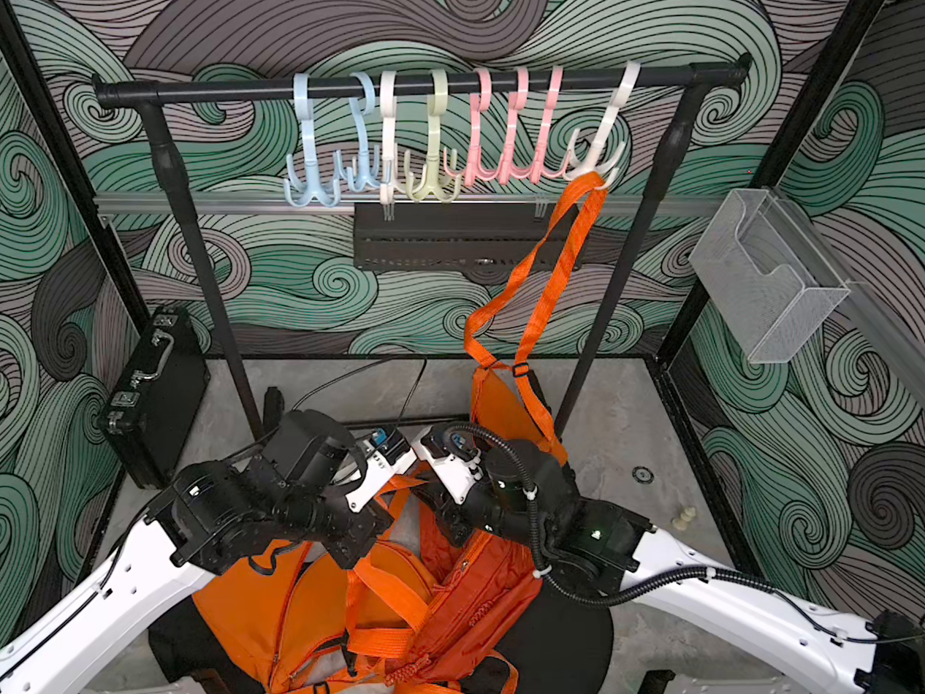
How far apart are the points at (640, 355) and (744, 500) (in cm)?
40.0
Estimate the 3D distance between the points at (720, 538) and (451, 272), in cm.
72.0
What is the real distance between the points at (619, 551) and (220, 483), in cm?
37.4
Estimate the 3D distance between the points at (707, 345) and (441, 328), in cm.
56.7
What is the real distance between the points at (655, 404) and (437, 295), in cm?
53.6
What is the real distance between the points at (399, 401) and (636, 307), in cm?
57.3
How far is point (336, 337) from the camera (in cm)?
124.1
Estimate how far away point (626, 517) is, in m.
0.523
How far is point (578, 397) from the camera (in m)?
0.945
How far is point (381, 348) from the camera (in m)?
1.267
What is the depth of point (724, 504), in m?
1.058
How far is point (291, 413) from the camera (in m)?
0.469
